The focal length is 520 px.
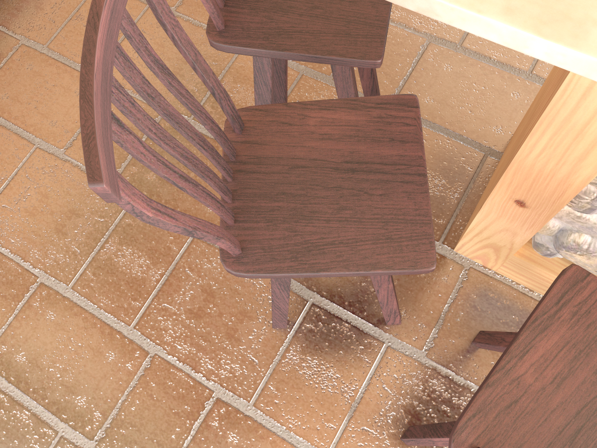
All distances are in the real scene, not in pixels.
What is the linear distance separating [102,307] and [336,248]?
4.03 ft

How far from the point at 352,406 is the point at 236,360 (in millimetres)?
425

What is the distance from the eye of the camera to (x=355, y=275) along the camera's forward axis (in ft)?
3.31

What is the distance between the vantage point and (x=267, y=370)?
178cm

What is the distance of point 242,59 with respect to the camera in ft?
7.30

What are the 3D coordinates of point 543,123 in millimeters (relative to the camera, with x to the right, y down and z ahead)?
(485, -198, 1022)

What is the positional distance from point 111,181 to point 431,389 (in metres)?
1.42

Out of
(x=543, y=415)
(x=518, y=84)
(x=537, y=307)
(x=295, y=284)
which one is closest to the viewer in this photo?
(x=543, y=415)

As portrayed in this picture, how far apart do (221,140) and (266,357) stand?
3.26ft

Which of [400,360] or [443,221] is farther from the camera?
[443,221]

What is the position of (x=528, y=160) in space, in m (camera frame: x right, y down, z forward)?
(0.51, -0.14, 1.15)

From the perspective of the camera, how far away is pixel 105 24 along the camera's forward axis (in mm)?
670

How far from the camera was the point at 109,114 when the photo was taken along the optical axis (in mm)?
658

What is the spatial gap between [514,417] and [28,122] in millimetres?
2167

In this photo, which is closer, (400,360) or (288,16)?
(288,16)

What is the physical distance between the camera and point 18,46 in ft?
7.76

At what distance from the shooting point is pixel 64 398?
181cm

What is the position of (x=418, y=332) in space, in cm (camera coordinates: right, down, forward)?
(41, 37, 177)

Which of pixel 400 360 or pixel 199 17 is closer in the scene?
pixel 400 360

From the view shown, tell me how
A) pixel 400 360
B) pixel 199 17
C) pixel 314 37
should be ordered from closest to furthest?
1. pixel 314 37
2. pixel 400 360
3. pixel 199 17

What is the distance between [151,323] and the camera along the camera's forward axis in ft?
6.14

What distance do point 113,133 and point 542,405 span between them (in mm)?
811

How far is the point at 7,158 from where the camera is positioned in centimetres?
217
